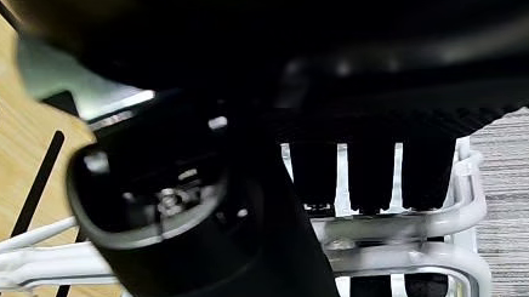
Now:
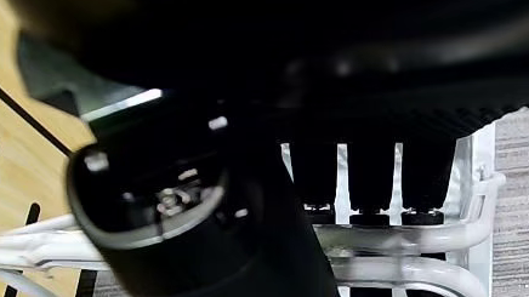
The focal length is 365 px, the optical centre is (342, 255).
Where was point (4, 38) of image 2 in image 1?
hidden
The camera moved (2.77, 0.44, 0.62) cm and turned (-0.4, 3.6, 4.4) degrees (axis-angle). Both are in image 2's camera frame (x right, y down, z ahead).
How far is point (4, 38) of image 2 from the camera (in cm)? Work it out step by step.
Same point in image 1: hidden, so can't triangulate
Depth ≈ 55.4 cm
